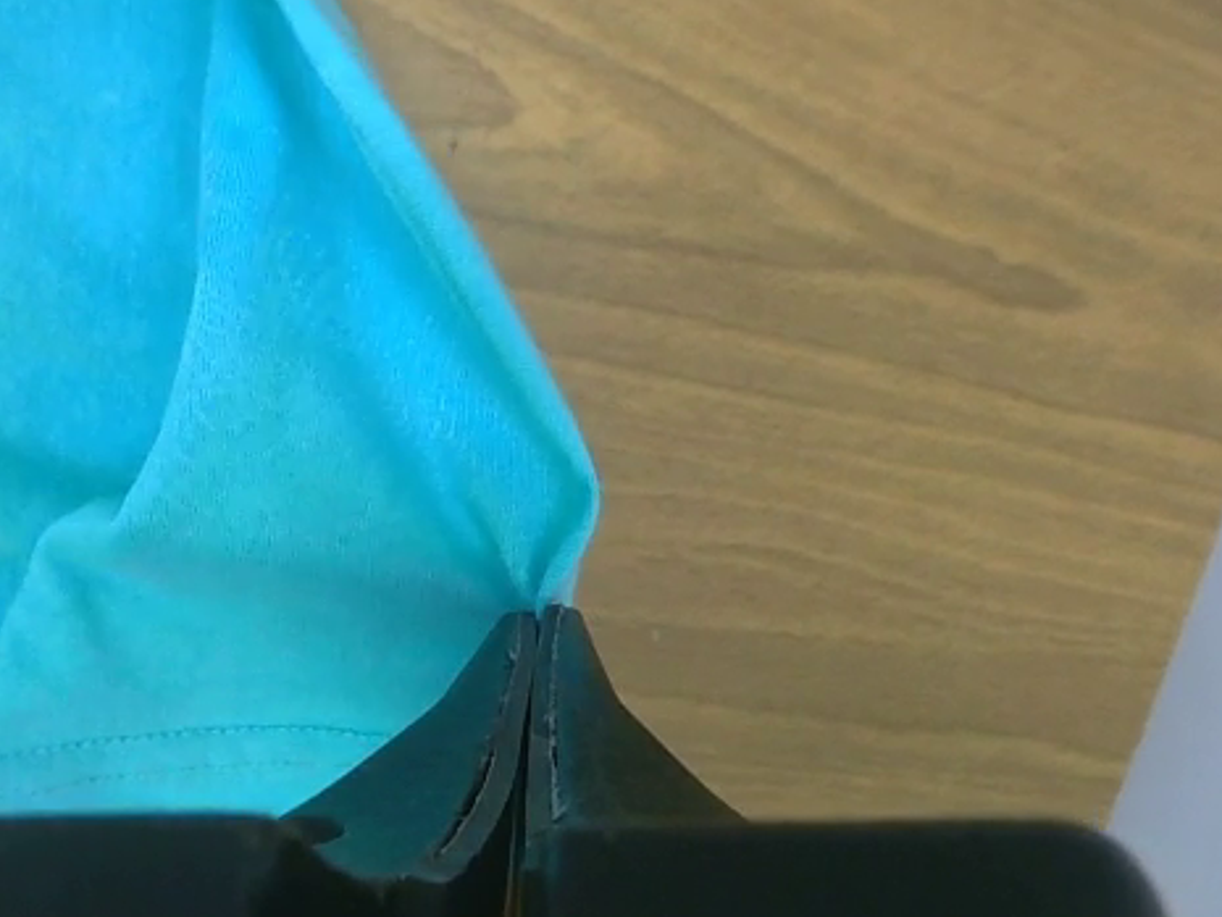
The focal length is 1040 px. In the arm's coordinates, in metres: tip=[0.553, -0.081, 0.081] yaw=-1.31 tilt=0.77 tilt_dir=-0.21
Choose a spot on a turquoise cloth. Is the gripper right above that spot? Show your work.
Turquoise cloth: pixel (156, 440)
Where the gripper would land: (464, 574)
Error right in the image ≈ -0.048 m
Error up in the image ≈ 0.027 m
Image right, in the arm's axes = (cos(yaw), sin(yaw)) = (cos(-1.31), sin(-1.31)) = (0.258, -0.966)
Image up, in the arm's axes = (-sin(yaw), cos(yaw)) = (0.966, 0.258)
Move = error right × image right + error up × image up = -0.048 × (0.258, -0.966) + 0.027 × (0.966, 0.258) = (0.014, 0.053) m
New position = tip + move = (0.553, -0.081) + (0.014, 0.053) = (0.567, -0.028) m
Length of the move = √(0.014² + 0.053²) = 0.055 m
Lined up (within 0.02 m)? 0.055 ≥ 0.02, so no
